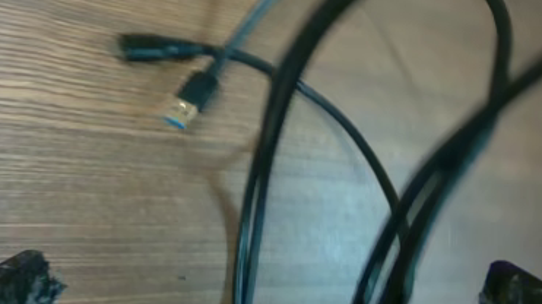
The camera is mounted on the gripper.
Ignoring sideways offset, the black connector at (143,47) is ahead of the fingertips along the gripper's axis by 16.3 centimeters.
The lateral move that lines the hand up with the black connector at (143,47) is 6.6 centimeters to the left.
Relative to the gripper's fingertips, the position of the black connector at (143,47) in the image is higher.
